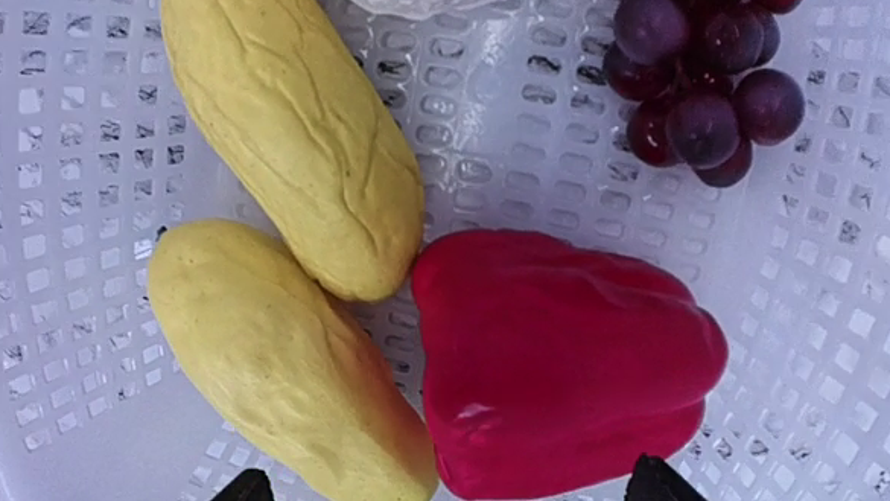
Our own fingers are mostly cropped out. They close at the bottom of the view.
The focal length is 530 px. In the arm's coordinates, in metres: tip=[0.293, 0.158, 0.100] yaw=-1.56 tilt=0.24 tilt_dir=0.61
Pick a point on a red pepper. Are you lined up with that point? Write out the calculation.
Red pepper: pixel (577, 361)
Where the gripper would land: (458, 435)
Gap right in the picture: about 0.027 m
Gap up in the picture: about 0.015 m
Picture right, in the arm's axes = (cos(yaw), sin(yaw)) = (cos(-1.56), sin(-1.56)) = (0.011, -1.000)
Picture up, in the arm's axes = (-sin(yaw), cos(yaw)) = (1.000, 0.011)
Move = gap right * picture right + gap up * picture up = 0.027 * (0.011, -1.000) + 0.015 * (1.000, 0.011) = (0.015, -0.027) m
New position = tip + move = (0.293, 0.158) + (0.015, -0.027) = (0.308, 0.131) m
Length of the move = sqrt(0.015^2 + (-0.027)^2) = 0.031 m
Lined up (within 0.02 m)? 0.031 >= 0.02, so no
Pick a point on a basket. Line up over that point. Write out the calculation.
Basket: pixel (813, 259)
Where the gripper would land: (458, 435)
Gap right in the picture: about 0.103 m
Gap up in the picture: about 0.032 m
Picture right, in the arm's axes = (cos(yaw), sin(yaw)) = (cos(-1.56), sin(-1.56)) = (0.011, -1.000)
Picture up, in the arm's axes = (-sin(yaw), cos(yaw)) = (1.000, 0.011)
Move = gap right * picture right + gap up * picture up = 0.103 * (0.011, -1.000) + 0.032 * (1.000, 0.011) = (0.033, -0.103) m
New position = tip + move = (0.293, 0.158) + (0.033, -0.103) = (0.326, 0.055) m
Length of the move = sqrt(0.033^2 + (-0.103)^2) = 0.108 m
Lined up before the move (within 0.02 m)? 0.108 >= 0.02, so no
